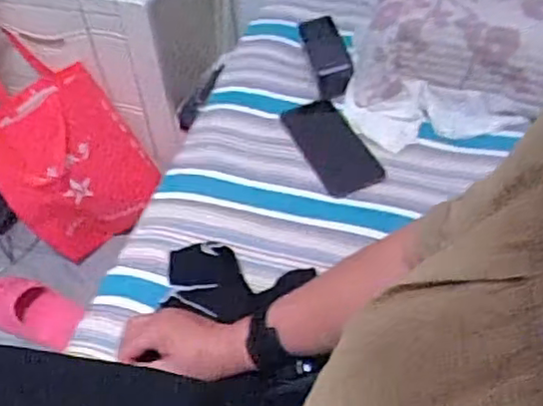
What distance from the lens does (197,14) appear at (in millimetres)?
1541

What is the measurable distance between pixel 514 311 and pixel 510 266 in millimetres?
22

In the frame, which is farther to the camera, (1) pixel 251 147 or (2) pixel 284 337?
(1) pixel 251 147

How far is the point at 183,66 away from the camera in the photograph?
62.26 inches

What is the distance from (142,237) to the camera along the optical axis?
773mm

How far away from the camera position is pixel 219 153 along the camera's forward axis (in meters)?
0.85

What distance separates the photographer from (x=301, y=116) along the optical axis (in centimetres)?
91.0

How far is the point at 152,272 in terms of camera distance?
0.73 m

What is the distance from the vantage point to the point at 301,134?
89.0cm

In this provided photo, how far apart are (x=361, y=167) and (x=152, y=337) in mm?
373

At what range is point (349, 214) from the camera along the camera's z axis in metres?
0.77

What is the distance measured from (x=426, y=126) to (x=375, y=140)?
77 mm

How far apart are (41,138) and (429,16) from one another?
2.296 ft

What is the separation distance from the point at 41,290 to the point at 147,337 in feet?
2.42

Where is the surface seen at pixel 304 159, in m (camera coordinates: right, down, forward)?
(0.043, -0.057, 0.839)

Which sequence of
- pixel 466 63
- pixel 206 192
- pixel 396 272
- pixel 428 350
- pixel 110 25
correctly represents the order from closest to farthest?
pixel 428 350, pixel 396 272, pixel 206 192, pixel 466 63, pixel 110 25

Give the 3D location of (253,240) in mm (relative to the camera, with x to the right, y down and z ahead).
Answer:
(-21, 44, 744)

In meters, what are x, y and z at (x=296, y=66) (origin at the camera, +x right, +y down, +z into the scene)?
(0.038, -0.207, 0.983)

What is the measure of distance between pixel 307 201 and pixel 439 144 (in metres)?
0.22

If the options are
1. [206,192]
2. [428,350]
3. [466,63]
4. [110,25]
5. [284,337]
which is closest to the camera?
[428,350]

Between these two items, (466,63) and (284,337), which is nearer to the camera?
(284,337)

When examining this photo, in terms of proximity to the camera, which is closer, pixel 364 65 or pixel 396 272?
pixel 396 272

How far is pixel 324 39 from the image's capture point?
3.391 feet
